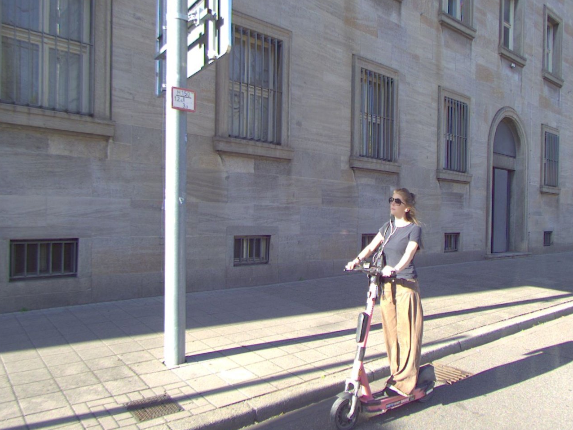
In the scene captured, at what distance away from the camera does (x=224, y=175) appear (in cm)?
782

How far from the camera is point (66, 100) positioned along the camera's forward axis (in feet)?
21.4

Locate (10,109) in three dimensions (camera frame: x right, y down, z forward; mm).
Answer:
(-3487, -1283, 5807)

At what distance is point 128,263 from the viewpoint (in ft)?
22.3

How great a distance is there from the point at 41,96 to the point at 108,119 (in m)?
0.91

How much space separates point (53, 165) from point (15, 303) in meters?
1.82

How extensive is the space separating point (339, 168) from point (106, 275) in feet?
16.7

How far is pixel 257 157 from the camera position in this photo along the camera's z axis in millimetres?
8261

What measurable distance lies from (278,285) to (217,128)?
114 inches

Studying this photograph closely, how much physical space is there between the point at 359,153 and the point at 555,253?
1027cm

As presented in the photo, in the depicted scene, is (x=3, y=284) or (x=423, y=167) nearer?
(x=3, y=284)

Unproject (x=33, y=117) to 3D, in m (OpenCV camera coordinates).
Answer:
(-3.29, -1.22, 5.96)

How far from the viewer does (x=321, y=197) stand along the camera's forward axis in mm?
9243

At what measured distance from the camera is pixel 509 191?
15.3m

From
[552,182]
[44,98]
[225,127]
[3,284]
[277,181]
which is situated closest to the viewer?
[3,284]

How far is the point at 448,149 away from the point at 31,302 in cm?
1021

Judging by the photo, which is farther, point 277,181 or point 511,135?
point 511,135

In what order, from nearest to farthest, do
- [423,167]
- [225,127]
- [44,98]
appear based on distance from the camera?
1. [44,98]
2. [225,127]
3. [423,167]

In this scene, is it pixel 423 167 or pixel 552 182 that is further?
pixel 552 182

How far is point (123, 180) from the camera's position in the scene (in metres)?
6.77

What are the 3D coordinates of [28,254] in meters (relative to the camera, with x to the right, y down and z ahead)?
(-3.48, 0.52, 6.19)

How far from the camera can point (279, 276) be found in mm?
8573

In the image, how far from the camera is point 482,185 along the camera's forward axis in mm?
13268
